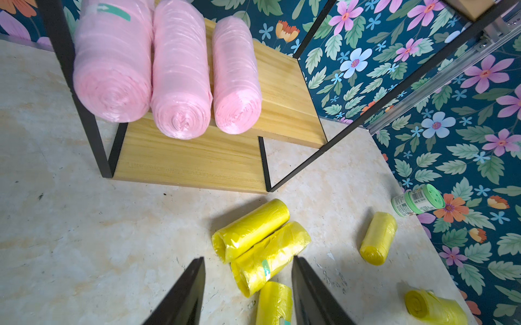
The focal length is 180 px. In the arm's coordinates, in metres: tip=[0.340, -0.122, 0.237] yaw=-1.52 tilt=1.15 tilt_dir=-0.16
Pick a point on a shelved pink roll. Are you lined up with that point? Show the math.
Shelved pink roll: pixel (237, 96)
Spot straight below the gripper: (186, 292)
Offset right in the picture ≈ -0.016 m, after correcting for the viewing angle (in raw pixels, the point is right of the landing spot)
Offset up in the picture ≈ 0.122 m
Picture right, in the arm's axes = (cos(yaw), sin(yaw)) = (cos(-1.52), sin(-1.52)) = (0.051, -0.999)
Picture up, in the arm's axes = (-sin(yaw), cos(yaw)) = (0.999, 0.051)
Move = offset right × picture right + offset up × picture up = -0.016 × (0.051, -0.999) + 0.122 × (0.999, 0.051) = (0.121, 0.022) m
Target = tip + move = (0.340, -0.122) + (0.121, 0.022) = (0.461, -0.100) m
Distance to move = √(0.121² + 0.022²) = 0.123 m
Lined up (within 0.02 m)? 0.123 ≥ 0.02, so no
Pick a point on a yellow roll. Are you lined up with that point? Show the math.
Yellow roll: pixel (234, 239)
Spot straight below the gripper: (186, 292)
Offset right in the picture ≈ 0.049 m
Offset up in the picture ≈ 0.060 m
Picture right, in the arm's axes = (cos(yaw), sin(yaw)) = (cos(-1.52), sin(-1.52)) = (0.051, -0.999)
Picture up, in the arm's axes = (-sin(yaw), cos(yaw)) = (0.999, 0.051)
Move = offset right × picture right + offset up × picture up = 0.049 × (0.051, -0.999) + 0.060 × (0.999, 0.051) = (0.062, -0.046) m
Target = tip + move = (0.340, -0.122) + (0.062, -0.046) = (0.402, -0.168) m
Distance to move = √(0.062² + (-0.046)²) = 0.077 m
Lined up (within 0.02 m)? 0.077 ≥ 0.02, so no
